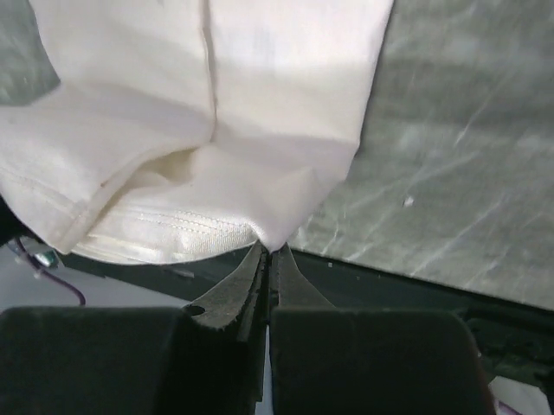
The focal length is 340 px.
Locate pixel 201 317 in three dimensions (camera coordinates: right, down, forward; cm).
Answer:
(-1.6, 2.2, 6.7)

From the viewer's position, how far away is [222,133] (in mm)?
241

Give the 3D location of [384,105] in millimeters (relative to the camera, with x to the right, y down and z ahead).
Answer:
(62, -62, 207)

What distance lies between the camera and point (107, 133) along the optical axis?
18.2cm

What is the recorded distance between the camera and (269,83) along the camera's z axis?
0.218 meters

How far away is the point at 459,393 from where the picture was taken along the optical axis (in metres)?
0.029

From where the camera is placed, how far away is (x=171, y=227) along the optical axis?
143 millimetres

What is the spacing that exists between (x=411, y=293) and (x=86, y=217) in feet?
0.823

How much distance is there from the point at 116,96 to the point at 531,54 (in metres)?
0.261

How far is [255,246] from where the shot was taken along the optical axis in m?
0.133

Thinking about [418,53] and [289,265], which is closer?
[289,265]

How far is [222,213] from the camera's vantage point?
136mm

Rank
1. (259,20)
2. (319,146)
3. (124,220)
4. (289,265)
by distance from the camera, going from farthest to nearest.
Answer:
(319,146) > (259,20) > (124,220) > (289,265)

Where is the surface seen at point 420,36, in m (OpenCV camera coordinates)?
(0.073, -0.091, 0.181)

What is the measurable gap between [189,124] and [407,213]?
0.168 m

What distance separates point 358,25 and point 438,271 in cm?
19.1

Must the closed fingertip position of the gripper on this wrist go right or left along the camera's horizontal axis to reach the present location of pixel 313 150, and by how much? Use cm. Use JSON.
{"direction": "right", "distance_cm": 2.5}

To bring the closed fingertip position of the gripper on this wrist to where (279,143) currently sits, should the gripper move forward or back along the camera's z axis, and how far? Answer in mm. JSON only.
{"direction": "forward", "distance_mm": 82}

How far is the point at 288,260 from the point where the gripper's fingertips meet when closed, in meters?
0.034

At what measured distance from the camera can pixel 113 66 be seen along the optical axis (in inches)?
9.51

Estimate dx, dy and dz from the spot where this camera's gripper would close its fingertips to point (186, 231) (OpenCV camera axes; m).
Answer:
(-0.035, -0.008, -0.008)

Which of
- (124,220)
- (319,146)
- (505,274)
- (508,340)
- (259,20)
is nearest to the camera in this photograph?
(124,220)

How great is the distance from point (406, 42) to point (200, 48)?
0.125 meters

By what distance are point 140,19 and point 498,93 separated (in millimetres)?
222

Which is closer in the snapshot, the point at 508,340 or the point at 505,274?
the point at 505,274

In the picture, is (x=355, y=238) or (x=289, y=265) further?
(x=355, y=238)

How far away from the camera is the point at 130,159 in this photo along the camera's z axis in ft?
0.554
